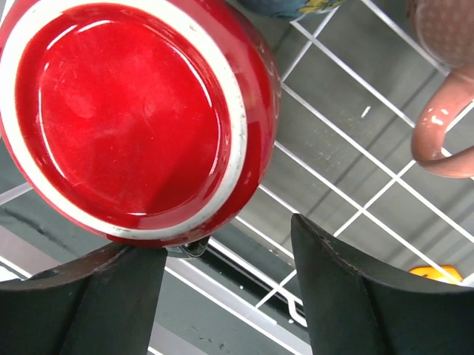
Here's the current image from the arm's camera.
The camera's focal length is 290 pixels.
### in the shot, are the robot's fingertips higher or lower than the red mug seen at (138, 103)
Lower.

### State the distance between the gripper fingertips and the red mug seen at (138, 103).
Roughly 79 mm.

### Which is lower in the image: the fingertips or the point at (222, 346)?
The point at (222, 346).

